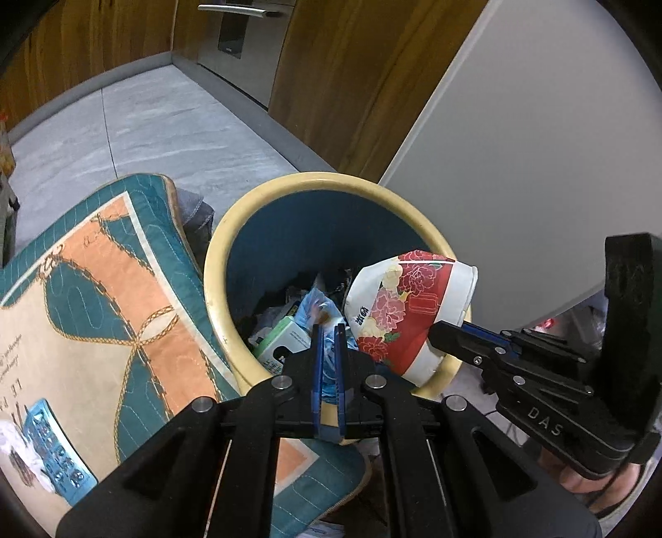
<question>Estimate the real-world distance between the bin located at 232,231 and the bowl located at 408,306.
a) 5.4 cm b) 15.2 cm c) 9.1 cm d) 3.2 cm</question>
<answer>b</answer>
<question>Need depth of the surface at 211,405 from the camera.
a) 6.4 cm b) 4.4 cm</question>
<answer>a</answer>
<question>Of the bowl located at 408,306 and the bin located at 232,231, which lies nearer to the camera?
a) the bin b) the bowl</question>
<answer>b</answer>
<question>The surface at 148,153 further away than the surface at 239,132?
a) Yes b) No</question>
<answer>b</answer>
